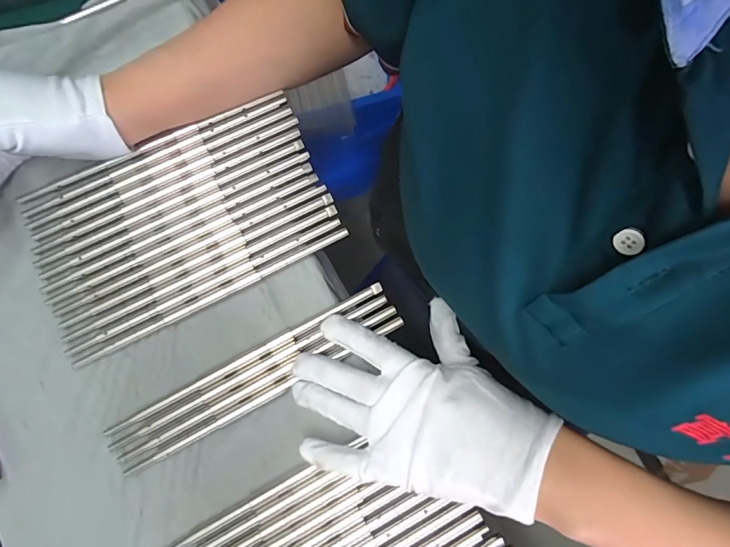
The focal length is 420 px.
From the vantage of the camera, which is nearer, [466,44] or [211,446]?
[466,44]

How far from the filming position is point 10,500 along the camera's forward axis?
280mm

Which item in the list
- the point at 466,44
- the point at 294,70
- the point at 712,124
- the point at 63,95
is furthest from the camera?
the point at 294,70

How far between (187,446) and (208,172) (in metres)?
0.199

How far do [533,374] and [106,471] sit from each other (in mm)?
284

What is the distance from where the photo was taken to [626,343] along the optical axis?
17.4 centimetres

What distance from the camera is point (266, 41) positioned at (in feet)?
0.966

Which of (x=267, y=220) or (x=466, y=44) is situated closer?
(x=466, y=44)

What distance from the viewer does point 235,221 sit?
0.313 metres

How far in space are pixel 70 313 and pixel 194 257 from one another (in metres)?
0.094

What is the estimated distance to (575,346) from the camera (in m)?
0.191

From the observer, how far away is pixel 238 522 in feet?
0.911

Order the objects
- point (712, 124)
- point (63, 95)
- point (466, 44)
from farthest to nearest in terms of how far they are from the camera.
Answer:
1. point (63, 95)
2. point (466, 44)
3. point (712, 124)

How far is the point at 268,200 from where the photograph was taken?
12.47 inches

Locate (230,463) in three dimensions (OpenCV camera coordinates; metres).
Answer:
(-0.092, 0.130, 0.286)

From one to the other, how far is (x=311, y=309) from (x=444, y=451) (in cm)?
13.4

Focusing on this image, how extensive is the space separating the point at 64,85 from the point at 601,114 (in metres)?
0.310

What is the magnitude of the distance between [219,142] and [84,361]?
0.613 feet

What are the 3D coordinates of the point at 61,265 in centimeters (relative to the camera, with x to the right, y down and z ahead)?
(-22.1, -0.6, 30.4)

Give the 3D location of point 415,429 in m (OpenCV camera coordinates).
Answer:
(0.030, 0.092, 0.244)

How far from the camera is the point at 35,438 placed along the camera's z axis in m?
0.288

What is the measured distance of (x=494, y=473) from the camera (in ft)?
0.751

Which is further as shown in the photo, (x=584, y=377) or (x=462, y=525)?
(x=462, y=525)
